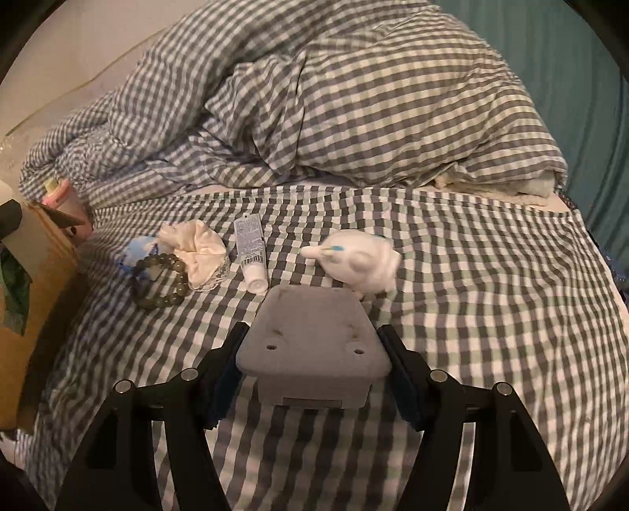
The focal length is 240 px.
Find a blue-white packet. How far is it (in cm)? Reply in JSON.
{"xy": [140, 250], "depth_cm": 24.0}
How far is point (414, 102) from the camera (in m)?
0.202
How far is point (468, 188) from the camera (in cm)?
27.1
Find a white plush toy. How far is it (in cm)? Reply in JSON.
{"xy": [358, 263], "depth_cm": 16.4}
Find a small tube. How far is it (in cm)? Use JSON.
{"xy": [251, 252], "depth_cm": 22.9}
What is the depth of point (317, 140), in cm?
24.2
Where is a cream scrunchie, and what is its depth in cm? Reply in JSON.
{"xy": [199, 250], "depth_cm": 22.3}
